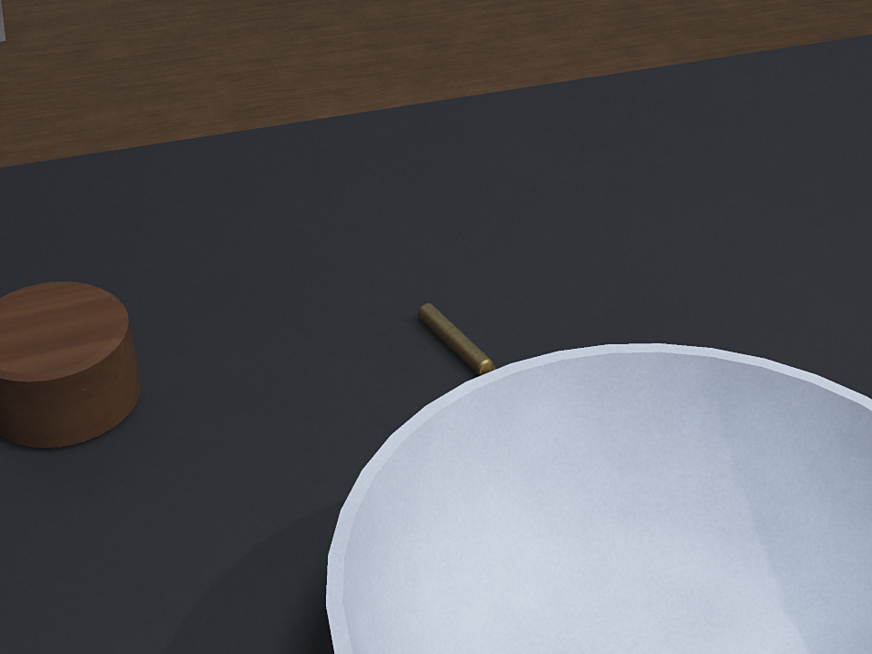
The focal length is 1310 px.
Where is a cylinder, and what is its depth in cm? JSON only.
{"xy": [64, 364], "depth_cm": 31.0}
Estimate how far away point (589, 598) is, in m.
0.280
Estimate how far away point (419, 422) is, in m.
0.269
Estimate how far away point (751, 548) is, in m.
0.285
